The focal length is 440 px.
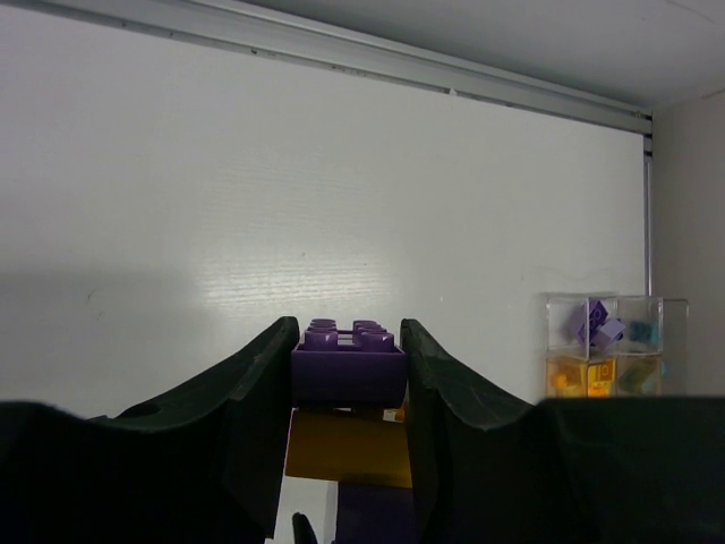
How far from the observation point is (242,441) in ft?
0.26

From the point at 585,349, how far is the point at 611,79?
38.8cm

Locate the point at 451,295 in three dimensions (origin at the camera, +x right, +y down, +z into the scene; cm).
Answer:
(9.9, 2.0, 51.0)

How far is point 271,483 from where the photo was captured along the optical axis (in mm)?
104

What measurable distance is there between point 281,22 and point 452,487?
0.47 metres

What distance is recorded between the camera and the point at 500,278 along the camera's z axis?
545 millimetres

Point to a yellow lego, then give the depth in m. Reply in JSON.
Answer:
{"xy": [348, 448], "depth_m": 0.120}

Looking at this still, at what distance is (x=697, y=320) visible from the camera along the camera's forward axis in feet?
2.33

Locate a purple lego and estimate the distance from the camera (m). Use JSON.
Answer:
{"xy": [348, 365], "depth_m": 0.119}

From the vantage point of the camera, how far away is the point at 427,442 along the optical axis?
3.06 inches

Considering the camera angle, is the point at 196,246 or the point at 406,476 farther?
the point at 196,246

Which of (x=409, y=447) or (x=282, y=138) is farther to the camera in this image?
(x=282, y=138)

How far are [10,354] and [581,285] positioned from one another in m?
0.64

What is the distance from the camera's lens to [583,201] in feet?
2.03

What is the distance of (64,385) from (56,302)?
6.5 cm

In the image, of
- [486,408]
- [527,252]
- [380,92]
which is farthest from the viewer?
[527,252]

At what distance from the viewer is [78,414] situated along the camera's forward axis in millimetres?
343

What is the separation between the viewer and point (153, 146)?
1.194 feet

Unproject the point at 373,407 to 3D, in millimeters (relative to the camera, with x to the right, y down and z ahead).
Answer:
(2, 36, 123)
